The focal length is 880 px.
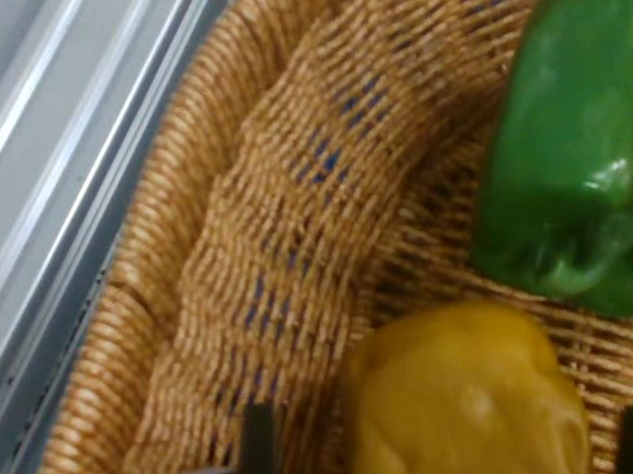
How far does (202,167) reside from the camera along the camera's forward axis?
8.10 inches

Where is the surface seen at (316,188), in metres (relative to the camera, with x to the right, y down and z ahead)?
(0.000, -0.014, 0.247)

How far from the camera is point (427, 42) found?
0.257 meters

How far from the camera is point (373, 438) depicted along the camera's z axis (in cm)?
18.6

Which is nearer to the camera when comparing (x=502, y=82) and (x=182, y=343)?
(x=182, y=343)

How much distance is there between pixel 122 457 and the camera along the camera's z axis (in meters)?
0.185

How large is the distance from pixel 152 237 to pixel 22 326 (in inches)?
6.39

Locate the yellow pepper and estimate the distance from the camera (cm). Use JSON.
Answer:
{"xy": [466, 434], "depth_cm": 18.2}

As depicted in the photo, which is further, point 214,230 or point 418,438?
point 214,230

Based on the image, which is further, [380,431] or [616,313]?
[616,313]

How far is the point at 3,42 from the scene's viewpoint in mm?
377

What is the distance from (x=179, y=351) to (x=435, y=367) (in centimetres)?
5.9

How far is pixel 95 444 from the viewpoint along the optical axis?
17.4cm

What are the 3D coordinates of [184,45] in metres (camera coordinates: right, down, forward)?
(-0.057, -0.083, 0.385)

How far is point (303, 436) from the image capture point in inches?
9.08

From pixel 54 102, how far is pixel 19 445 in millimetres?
141

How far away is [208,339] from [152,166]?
0.046 metres

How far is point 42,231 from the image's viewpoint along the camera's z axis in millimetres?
344
